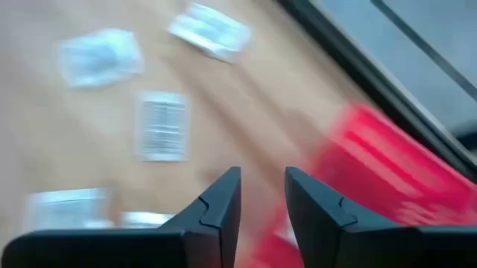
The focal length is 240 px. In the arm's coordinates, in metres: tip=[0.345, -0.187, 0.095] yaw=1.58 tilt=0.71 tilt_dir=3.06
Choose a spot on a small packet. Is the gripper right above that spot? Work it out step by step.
Small packet: pixel (165, 116)
Spot straight below the gripper: (244, 197)
Error right in the picture ≈ -0.071 m
Error up in the picture ≈ 0.069 m
Picture right, in the arm's axes = (cos(yaw), sin(yaw)) = (cos(1.58), sin(1.58)) = (-0.009, 1.000)
Picture up, in the arm's axes = (-sin(yaw), cos(yaw)) = (-1.000, -0.009)
Move = error right · picture right + error up · picture up = -0.071 · (-0.009, 1.000) + 0.069 · (-1.000, -0.009) = (-0.068, -0.072) m
New position = tip + move = (0.345, -0.187) + (-0.068, -0.072) = (0.277, -0.259) m
Length of the move = √((-0.068)² + (-0.072)²) = 0.099 m
Lined up (within 0.02 m)? 0.099 ≥ 0.02, so no
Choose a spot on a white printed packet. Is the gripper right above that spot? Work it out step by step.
White printed packet: pixel (203, 26)
Spot straight below the gripper: (244, 197)
Error right in the picture ≈ -0.042 m
Error up in the picture ≈ 0.168 m
Picture right, in the arm's axes = (cos(yaw), sin(yaw)) = (cos(1.58), sin(1.58)) = (-0.009, 1.000)
Picture up, in the arm's axes = (-sin(yaw), cos(yaw)) = (-1.000, -0.009)
Move = error right · picture right + error up · picture up = -0.042 · (-0.009, 1.000) + 0.168 · (-1.000, -0.009) = (-0.168, -0.044) m
New position = tip + move = (0.345, -0.187) + (-0.168, -0.044) = (0.177, -0.231) m
Length of the move = √((-0.168)² + (-0.044)²) = 0.174 m
Lined up (within 0.02 m)? 0.174 ≥ 0.02, so no
